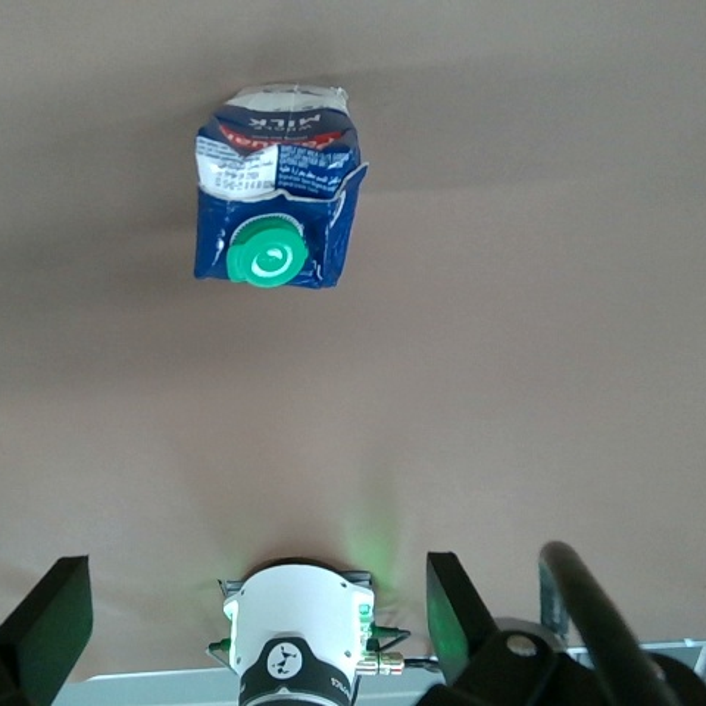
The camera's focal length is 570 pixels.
distance from camera to the green cap?
~24.6cm
1cm: is the green cap wider than that?
yes
